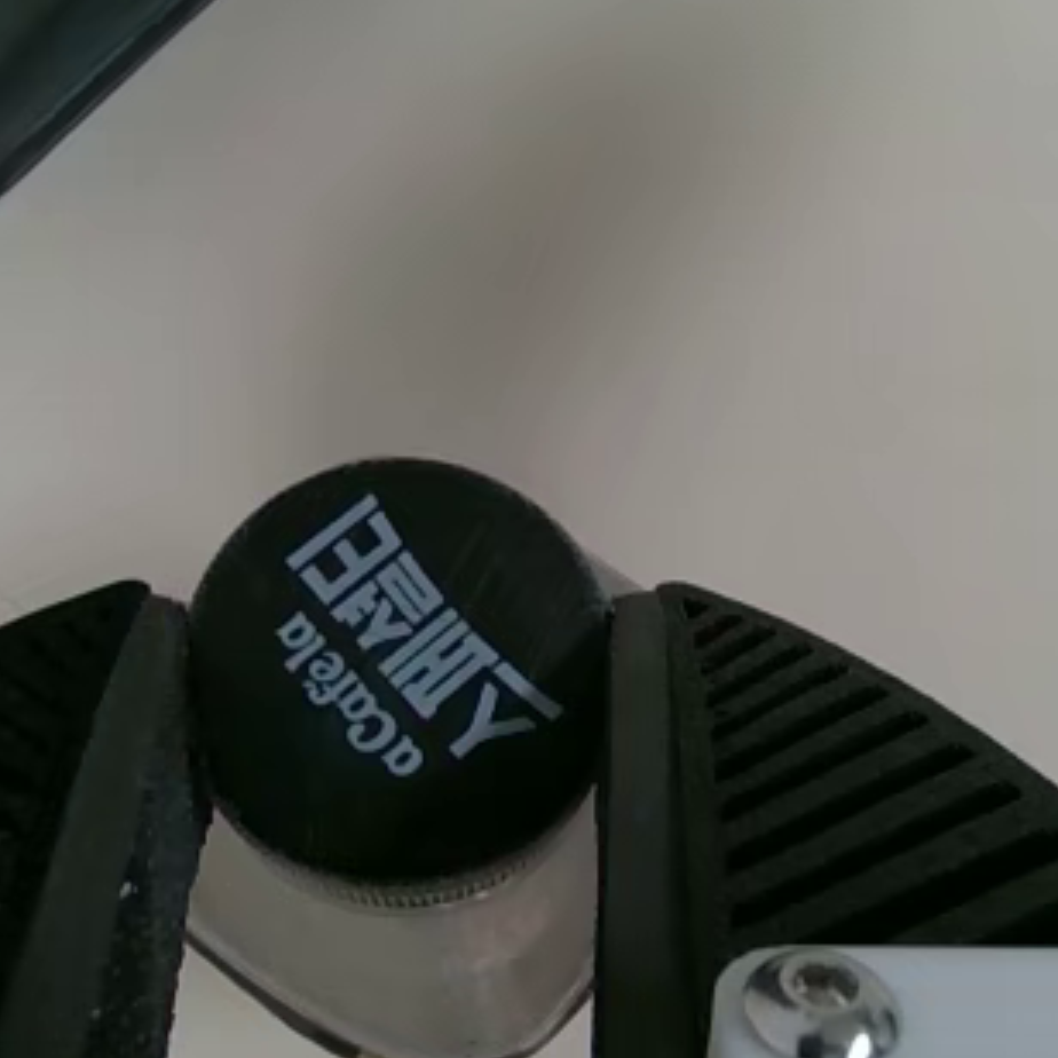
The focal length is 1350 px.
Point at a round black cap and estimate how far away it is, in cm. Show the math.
Position in the image: (400, 630)
Endpoints: (398, 462), (398, 884)
Span in the image = 884 - 462 = 422 px
True span ≈ 3.9 cm
Depth = focal length · true span / span in the image = 1350 · 3.9 / 422 = 12.5 cm
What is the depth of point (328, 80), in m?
0.35
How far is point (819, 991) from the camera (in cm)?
7.0
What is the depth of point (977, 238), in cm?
33.5
